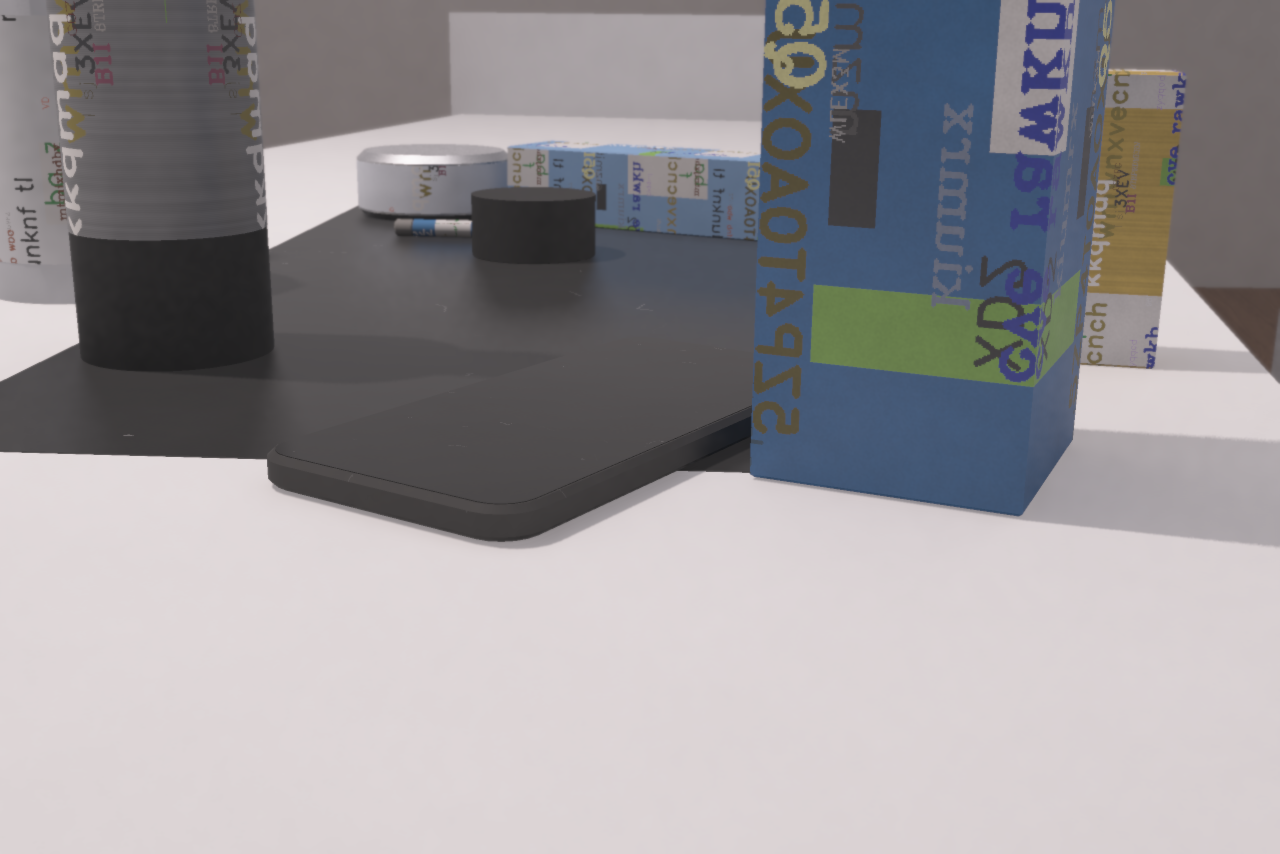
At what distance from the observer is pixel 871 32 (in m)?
0.30

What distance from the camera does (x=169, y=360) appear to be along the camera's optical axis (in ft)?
1.43

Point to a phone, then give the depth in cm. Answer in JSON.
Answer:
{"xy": [531, 440], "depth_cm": 34.0}

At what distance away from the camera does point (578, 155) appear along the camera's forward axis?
746 mm

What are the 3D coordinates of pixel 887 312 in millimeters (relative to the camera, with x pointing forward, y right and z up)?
(316, 55, 25)

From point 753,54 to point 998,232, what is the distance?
52.49 inches

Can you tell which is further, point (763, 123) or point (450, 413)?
point (450, 413)

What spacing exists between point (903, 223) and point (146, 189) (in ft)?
0.76

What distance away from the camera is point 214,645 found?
0.811 feet

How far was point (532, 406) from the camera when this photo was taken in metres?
0.37

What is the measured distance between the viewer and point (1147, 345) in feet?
1.49

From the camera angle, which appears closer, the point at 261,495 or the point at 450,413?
the point at 261,495

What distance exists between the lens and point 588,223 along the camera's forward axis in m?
0.65

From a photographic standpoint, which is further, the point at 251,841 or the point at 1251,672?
the point at 1251,672

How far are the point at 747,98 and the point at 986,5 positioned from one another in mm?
1334

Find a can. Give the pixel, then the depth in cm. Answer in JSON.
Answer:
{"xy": [427, 179], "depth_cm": 75.6}

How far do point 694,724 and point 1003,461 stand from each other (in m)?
0.12

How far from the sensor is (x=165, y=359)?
43.5 centimetres

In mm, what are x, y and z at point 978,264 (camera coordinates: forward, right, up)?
(305, 72, 35)
